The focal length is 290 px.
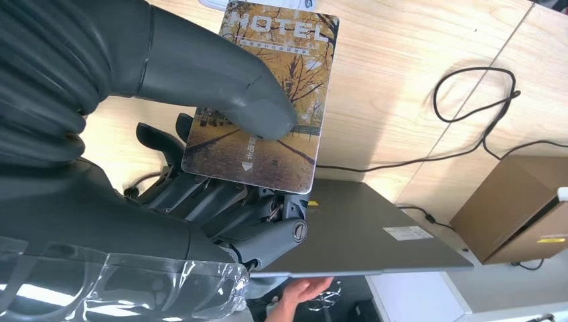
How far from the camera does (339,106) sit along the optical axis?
0.45 meters

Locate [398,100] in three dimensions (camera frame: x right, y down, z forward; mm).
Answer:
(188, -105, 466)

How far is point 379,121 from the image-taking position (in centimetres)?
48.6

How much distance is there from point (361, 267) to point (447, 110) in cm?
35.7

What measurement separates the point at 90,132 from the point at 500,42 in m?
0.63

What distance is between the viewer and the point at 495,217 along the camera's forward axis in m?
0.64

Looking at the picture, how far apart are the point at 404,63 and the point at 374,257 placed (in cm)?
28.6

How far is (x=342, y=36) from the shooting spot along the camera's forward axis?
1.248ft

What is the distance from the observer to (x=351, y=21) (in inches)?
14.56

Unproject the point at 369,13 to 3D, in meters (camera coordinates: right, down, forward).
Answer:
(0.111, -0.195, 0.368)

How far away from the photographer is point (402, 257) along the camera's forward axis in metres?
0.33

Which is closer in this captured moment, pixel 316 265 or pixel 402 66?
pixel 316 265

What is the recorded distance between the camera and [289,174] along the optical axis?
12.3 centimetres

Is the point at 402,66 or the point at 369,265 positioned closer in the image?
the point at 369,265

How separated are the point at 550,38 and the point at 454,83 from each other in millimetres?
158

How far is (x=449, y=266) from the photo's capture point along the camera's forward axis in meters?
0.33

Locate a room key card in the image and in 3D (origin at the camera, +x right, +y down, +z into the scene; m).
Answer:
(305, 81), at (0.010, -0.037, 0.128)

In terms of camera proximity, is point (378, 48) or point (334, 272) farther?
point (378, 48)
